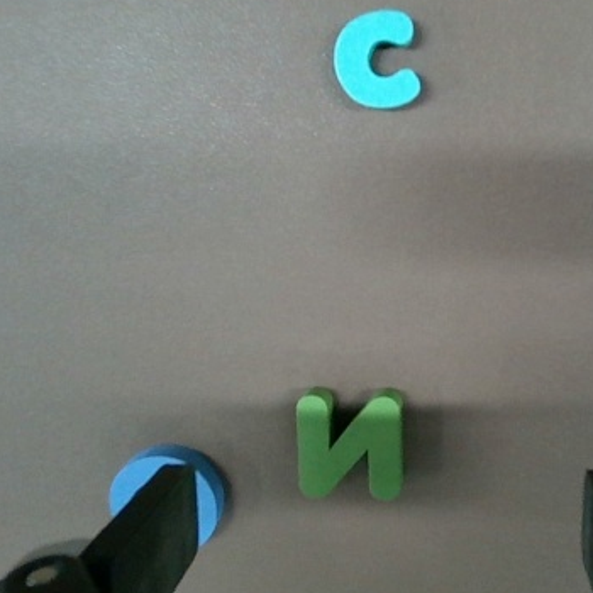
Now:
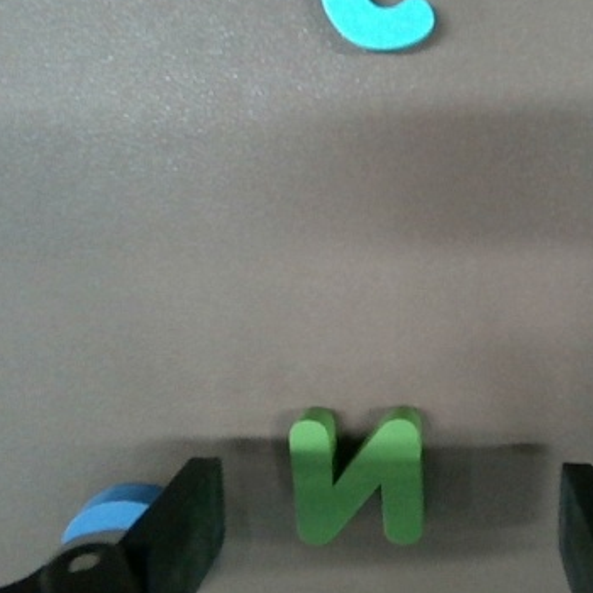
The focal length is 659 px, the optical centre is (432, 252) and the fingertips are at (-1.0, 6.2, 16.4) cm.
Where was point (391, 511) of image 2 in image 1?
[375, 474]
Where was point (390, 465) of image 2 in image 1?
[376, 436]
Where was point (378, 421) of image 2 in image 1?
[369, 397]
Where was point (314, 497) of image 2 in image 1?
[312, 458]
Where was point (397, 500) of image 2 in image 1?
[380, 465]
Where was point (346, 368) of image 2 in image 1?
[344, 355]
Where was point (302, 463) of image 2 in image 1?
[305, 429]
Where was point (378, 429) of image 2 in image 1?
[367, 405]
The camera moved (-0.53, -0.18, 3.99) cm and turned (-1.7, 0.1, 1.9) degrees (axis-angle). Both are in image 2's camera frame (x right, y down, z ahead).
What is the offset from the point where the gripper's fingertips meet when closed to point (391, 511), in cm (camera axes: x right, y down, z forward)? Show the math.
In image 1: (375, 474)
Lens distortion: small
With the camera's turn undone = (375, 474) rotated by (1.7, -0.1, -1.9) degrees = (381, 454)
Parallax in y = 454 - 511 = -57 px
Pixels from centre = 454 - 252 = 202 px
Depth = (focal length × move down - pixels from centre × move ahead) / parallax = (659 × (-0.18) - 202 × 3.99) / (-57) = (-118.62 - 805.98) / (-57) = -924.6 / (-57) = 16.2 cm
Right of the camera = (x - centre x) × depth / focal length = (391 - 432) × 16.2 / 659 = -1.0 cm
Down from the camera = (y - centre y) × depth / focal length = (511 - 252) × 16.2 / 659 = 6.4 cm
Offset = (right, down, depth) - fingertips = (-1.0, 6.4, 16.2) - (-1.0, 6.2, 16.4) = (0.0, 0.2, -0.2) cm
Between the fingers? yes
